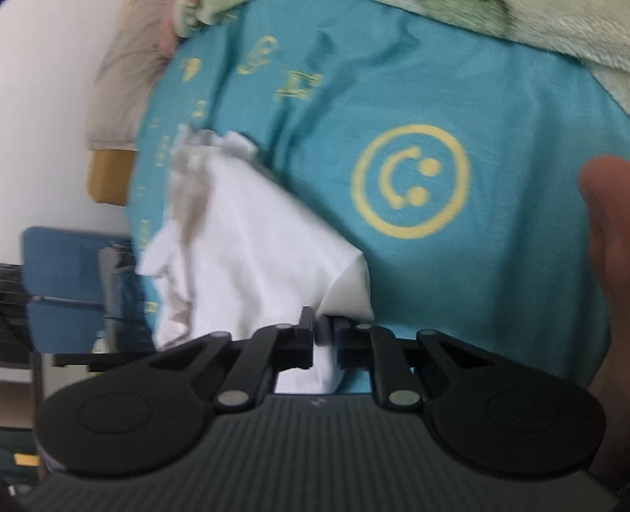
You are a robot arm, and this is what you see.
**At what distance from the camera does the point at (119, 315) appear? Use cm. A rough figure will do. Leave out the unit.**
89

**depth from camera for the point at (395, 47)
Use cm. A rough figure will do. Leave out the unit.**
18

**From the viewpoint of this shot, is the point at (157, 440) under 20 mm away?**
No.

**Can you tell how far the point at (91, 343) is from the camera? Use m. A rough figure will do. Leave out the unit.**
1.14

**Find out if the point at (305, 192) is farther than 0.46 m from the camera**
No.

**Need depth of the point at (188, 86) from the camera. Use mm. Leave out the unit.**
521

